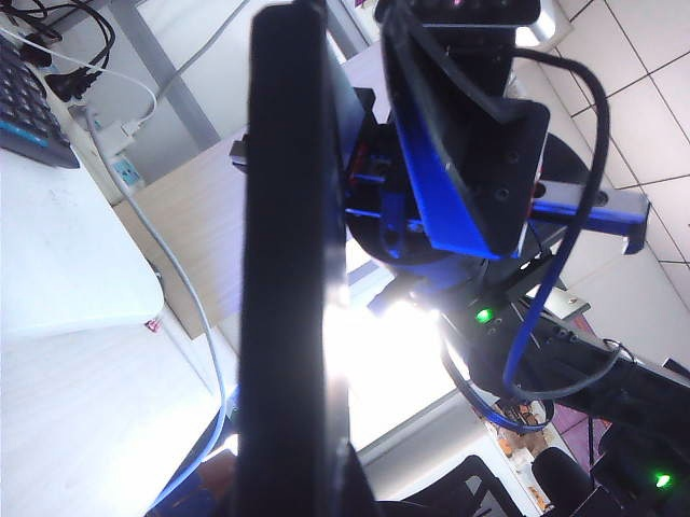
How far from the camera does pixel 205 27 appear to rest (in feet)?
2.474

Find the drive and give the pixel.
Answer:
(292,270)

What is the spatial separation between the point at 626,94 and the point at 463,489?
7.283 feet

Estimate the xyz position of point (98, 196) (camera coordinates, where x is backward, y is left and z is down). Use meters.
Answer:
(-0.477, 0.248, -0.061)

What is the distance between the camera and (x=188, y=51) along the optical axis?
2.460 ft

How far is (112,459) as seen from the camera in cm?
37.6

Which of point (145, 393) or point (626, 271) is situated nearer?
point (145, 393)

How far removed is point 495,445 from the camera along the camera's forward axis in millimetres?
2869

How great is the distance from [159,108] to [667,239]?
123.32 inches

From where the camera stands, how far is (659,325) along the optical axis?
10.335 feet

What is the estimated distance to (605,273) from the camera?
122.43 inches

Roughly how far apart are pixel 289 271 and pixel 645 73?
2.962 metres

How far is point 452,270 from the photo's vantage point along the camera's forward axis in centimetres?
24.5

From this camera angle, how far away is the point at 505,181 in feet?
0.535

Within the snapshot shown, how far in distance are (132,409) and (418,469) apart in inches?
108.08

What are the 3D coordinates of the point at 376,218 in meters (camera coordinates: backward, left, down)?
(-0.211, -0.010, -0.018)

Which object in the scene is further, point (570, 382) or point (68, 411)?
point (68, 411)

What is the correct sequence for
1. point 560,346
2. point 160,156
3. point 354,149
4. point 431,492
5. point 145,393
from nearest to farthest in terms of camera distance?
point 354,149 → point 560,346 → point 145,393 → point 160,156 → point 431,492
